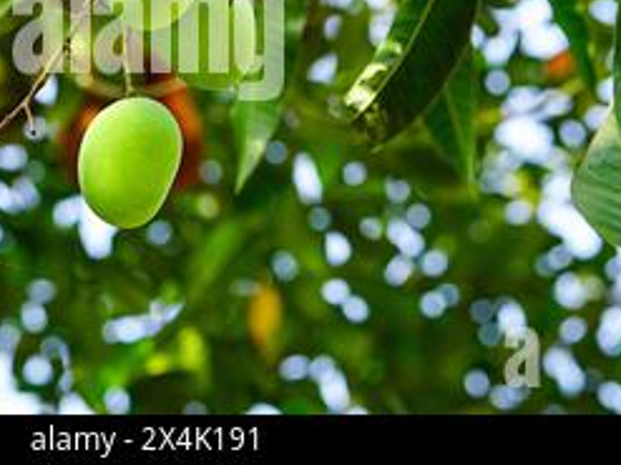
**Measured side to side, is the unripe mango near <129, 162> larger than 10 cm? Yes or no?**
No.

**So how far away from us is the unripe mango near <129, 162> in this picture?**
164.0 cm.

